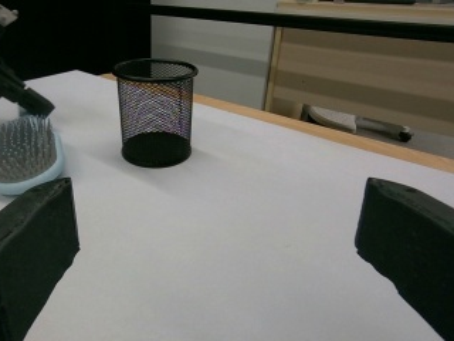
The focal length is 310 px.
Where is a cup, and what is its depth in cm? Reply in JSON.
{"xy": [159, 115], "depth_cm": 30.5}
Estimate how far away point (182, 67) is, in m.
0.342
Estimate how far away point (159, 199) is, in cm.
28.7
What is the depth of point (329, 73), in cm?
133.0
